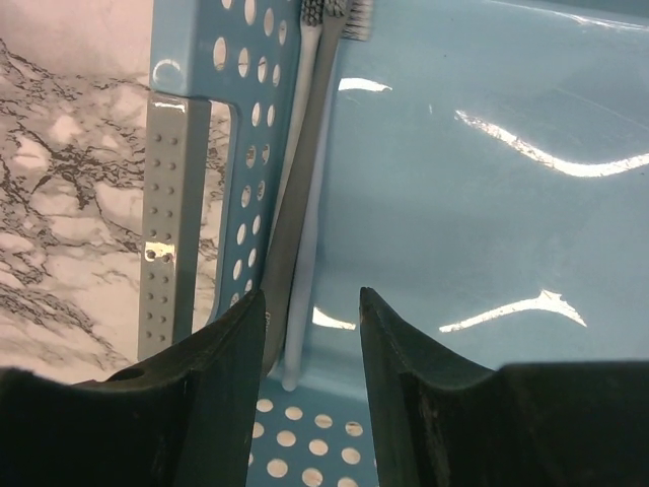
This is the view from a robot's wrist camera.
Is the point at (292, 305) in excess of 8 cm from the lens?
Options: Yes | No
Yes
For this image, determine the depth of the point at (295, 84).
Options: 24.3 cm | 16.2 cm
16.2 cm
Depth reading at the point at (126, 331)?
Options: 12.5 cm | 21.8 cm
21.8 cm
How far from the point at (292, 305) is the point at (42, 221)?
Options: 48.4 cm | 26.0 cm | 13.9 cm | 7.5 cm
13.9 cm
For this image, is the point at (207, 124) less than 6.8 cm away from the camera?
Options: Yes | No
No
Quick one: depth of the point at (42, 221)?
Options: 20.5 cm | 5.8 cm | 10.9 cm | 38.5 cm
20.5 cm
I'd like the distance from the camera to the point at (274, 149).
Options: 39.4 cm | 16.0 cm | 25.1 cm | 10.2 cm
16.0 cm
